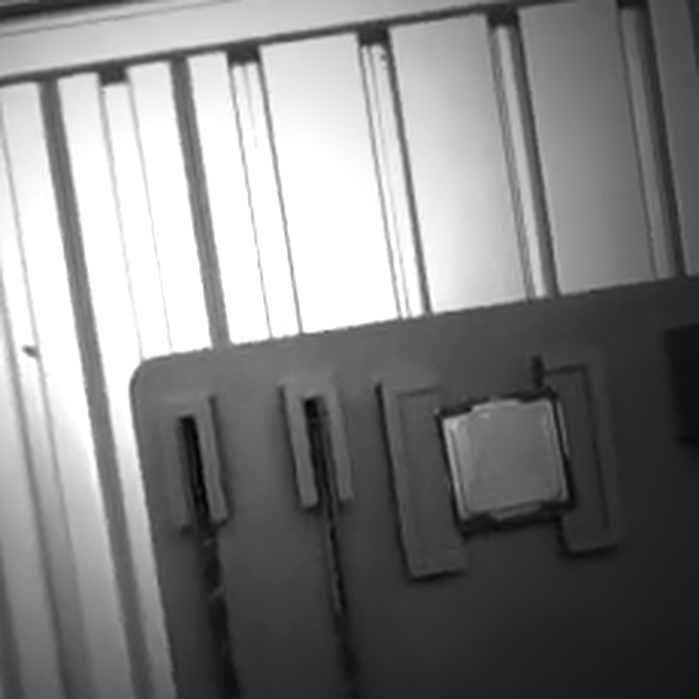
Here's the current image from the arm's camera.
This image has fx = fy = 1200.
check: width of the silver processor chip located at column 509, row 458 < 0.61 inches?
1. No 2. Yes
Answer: 1
